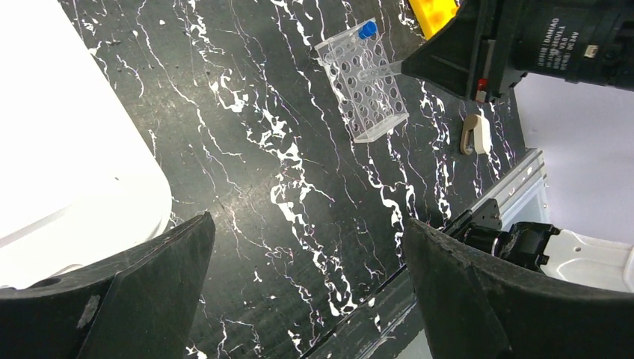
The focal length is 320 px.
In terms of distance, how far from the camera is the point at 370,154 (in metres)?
0.448

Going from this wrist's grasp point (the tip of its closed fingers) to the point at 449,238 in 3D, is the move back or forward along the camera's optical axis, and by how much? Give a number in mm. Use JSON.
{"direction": "back", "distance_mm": 39}

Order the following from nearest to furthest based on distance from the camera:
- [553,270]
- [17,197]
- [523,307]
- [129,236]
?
[523,307] < [17,197] < [129,236] < [553,270]

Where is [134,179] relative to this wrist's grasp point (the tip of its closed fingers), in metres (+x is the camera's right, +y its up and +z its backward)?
(-0.091, 0.020, -0.022)

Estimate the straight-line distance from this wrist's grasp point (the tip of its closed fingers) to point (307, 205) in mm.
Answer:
253

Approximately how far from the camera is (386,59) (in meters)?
0.451

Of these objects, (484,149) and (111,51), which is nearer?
(111,51)

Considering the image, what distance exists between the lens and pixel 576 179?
2.159 feet

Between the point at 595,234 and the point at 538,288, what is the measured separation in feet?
2.761

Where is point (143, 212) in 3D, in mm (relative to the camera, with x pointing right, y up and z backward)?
(-90, -16, -174)

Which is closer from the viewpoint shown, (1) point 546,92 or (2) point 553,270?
(2) point 553,270

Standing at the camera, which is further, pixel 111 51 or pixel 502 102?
pixel 502 102

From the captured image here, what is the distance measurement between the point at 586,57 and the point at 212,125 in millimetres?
304

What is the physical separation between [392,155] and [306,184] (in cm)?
14.7

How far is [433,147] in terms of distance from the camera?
20.23 inches

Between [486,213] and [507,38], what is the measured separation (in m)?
0.464

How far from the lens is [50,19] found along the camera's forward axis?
0.487ft

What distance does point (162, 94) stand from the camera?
0.309 meters

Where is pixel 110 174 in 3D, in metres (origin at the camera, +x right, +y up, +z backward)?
(-0.103, 0.004, -0.164)

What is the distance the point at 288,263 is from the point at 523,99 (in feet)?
1.899

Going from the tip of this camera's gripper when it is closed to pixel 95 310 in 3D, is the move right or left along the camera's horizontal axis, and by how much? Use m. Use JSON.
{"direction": "left", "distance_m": 0.044}

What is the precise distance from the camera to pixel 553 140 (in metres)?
0.653

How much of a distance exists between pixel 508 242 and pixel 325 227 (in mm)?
300

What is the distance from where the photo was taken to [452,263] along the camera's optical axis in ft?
0.318

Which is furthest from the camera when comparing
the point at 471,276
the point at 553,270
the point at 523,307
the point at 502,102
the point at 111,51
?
the point at 502,102

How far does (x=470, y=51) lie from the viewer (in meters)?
0.246

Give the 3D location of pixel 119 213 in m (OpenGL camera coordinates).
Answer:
(-0.100, -0.016, -0.167)
